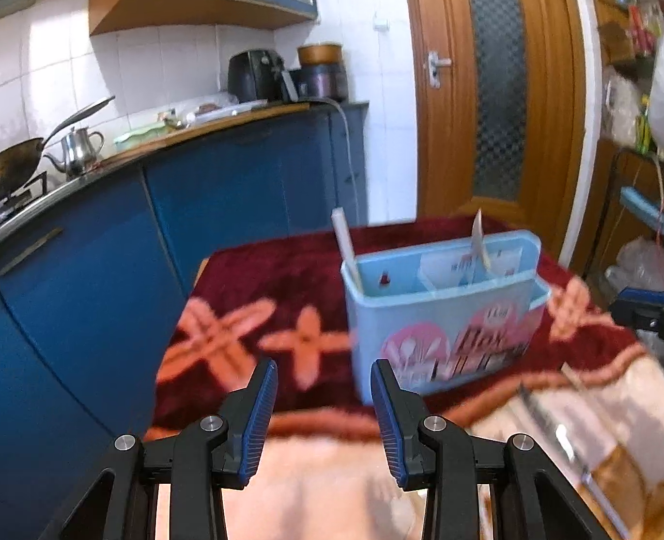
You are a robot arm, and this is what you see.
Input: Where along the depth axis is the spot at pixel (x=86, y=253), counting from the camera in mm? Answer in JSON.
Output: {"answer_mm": 426}
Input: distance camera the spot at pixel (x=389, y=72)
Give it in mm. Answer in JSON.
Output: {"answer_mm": 1254}
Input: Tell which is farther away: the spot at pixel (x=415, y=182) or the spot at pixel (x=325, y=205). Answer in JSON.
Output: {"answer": "spot at pixel (x=415, y=182)"}
